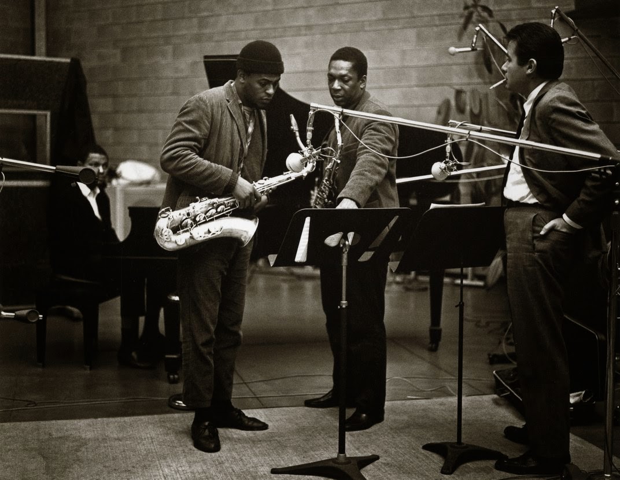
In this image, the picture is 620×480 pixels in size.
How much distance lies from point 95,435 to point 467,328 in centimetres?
313

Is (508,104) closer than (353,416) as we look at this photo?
No

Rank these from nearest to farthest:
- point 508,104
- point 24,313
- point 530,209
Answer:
point 24,313
point 530,209
point 508,104

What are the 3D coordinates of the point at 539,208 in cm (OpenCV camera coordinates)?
(83, -11, 290)

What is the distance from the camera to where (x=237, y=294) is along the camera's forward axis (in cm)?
340

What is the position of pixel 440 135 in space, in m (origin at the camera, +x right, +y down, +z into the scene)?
(0.83, -0.67, 5.09)

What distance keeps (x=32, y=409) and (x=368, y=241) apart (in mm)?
1867

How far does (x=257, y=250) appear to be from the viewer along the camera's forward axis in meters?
4.36

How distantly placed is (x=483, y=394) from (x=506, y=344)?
123 cm

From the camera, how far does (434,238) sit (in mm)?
2992

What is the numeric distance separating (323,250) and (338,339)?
3.05 feet

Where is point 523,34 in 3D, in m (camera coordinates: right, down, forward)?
(0.77, -0.74, 2.88)

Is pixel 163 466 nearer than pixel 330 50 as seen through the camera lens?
Yes

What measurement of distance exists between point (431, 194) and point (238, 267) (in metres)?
1.94

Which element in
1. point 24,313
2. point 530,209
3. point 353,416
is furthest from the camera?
point 353,416

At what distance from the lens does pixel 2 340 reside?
481cm

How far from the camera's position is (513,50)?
292 cm

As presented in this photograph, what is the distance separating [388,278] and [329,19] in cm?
261

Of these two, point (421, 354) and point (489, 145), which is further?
point (489, 145)

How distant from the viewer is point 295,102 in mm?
4566

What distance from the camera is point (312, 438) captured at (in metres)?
3.38

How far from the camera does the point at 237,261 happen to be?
133 inches

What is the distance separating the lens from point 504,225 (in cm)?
307
